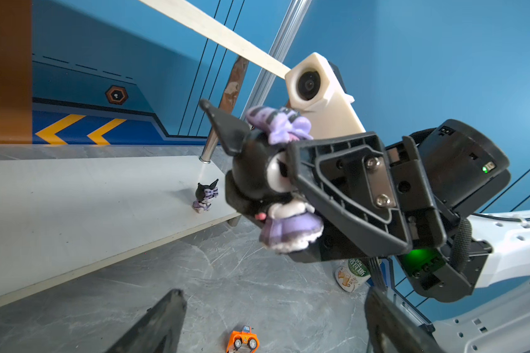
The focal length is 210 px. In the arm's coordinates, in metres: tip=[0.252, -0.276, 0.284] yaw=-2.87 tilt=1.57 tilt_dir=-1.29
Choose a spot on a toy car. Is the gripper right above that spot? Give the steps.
Toy car: pixel (243, 343)
Spot straight below the gripper: (272, 301)
Gap right in the image ≈ 0.085 m (measured in the arm's xy plane; from this camera angle, the point appears left of the landing spot)
Gap up in the image ≈ 0.116 m (measured in the arm's xy plane; from this camera angle, the point appears below the landing spot)
Image right, in the arm's axes = (cos(yaw), sin(yaw)) = (cos(-2.87), sin(-2.87)) = (-0.963, -0.268)
Image up, in the arm's axes = (-sin(yaw), cos(yaw)) = (0.268, -0.963)
Move = gap right × image right + gap up × image up = 0.085 × (-0.963, -0.268) + 0.116 × (0.268, -0.963) = (-0.051, -0.134) m
New position = tip + move = (0.252, -0.276) + (-0.051, -0.134) = (0.201, -0.410) m
Length of the move = √((-0.051)² + (-0.134)²) = 0.143 m
Lined up (within 0.02 m)? 0.143 ≥ 0.02, so no
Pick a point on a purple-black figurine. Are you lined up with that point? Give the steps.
Purple-black figurine: pixel (205, 193)
Spot straight below the gripper: (272, 301)
Gap right in the image ≈ -0.056 m
Gap up in the image ≈ 0.274 m
Image right, in the arm's axes = (cos(yaw), sin(yaw)) = (cos(-2.87), sin(-2.87)) = (-0.963, -0.268)
Image up, in the arm's axes = (-sin(yaw), cos(yaw)) = (0.268, -0.963)
Move = gap right × image right + gap up × image up = -0.056 × (-0.963, -0.268) + 0.274 × (0.268, -0.963) = (0.127, -0.249) m
New position = tip + move = (0.252, -0.276) + (0.127, -0.249) = (0.379, -0.525) m
Length of the move = √(0.127² + (-0.249)²) = 0.280 m
Lined up (within 0.02 m)? 0.280 ≥ 0.02, so no
